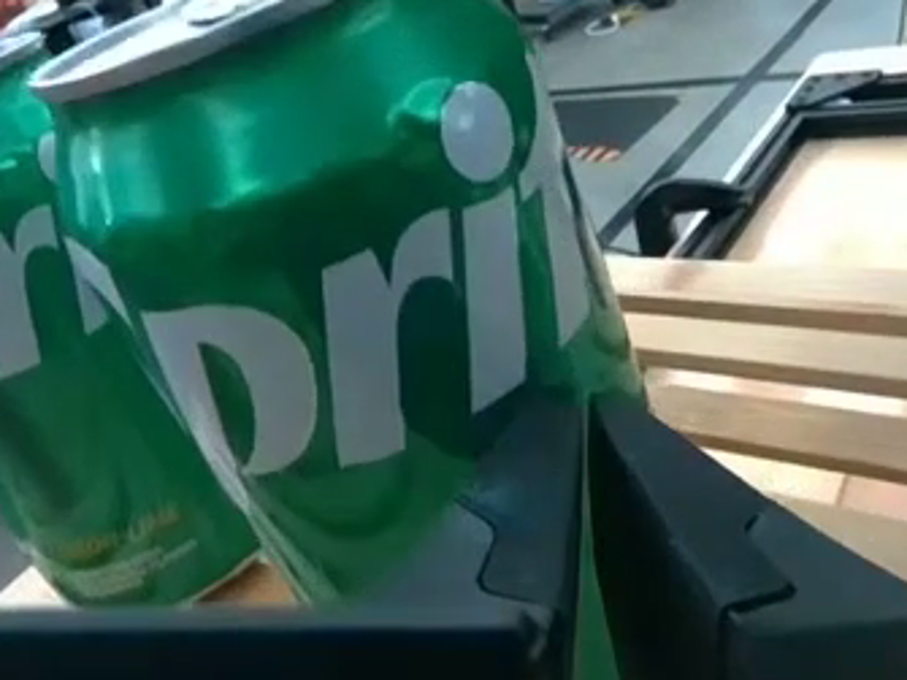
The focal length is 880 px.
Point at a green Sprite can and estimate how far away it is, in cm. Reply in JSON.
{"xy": [318, 199], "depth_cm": 9.2}
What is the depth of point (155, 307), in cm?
9.7
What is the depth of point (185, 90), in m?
0.091
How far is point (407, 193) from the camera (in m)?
0.094
